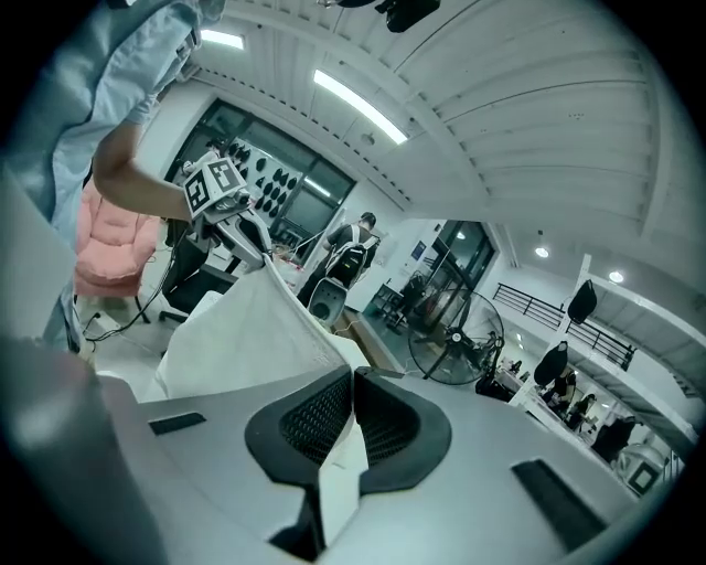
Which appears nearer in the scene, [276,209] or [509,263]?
[276,209]

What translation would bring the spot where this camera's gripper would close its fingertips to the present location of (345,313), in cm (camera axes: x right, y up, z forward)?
(-14.7, -47.4, 298.0)

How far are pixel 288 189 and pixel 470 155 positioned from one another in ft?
10.002

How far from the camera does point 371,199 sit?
10.443 ft

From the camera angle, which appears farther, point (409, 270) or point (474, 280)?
point (474, 280)

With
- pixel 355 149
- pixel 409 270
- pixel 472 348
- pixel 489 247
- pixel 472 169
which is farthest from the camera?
pixel 489 247

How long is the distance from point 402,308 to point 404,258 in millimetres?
1330

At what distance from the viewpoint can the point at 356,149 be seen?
8.390 ft

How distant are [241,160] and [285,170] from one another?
0.900m

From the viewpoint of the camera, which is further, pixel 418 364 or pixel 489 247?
pixel 489 247

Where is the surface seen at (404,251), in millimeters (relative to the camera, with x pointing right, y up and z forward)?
(1189, 824, 3808)

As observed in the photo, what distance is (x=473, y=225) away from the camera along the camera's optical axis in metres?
4.806

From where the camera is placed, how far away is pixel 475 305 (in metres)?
1.182

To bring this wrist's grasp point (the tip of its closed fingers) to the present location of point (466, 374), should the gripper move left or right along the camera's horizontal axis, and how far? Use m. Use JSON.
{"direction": "right", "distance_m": 0.886}

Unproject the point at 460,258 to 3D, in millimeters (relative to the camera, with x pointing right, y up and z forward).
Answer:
(3579, 912, 5012)

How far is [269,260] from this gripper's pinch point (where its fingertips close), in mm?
222

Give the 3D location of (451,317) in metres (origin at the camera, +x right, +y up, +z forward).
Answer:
(0.818, -0.263, 1.269)

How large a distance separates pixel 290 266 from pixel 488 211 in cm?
314.5

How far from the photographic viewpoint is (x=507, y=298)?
5.324 meters

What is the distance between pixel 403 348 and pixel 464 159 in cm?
296.6

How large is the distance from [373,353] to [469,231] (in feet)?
17.188

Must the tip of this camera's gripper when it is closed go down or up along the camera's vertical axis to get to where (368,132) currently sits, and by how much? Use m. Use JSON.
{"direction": "up", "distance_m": 2.357}

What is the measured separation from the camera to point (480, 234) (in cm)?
505.1

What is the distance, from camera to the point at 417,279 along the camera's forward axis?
418.7 cm

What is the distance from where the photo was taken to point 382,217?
3376 millimetres

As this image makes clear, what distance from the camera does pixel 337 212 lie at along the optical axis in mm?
3277

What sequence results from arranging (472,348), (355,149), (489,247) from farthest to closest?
(489,247), (355,149), (472,348)
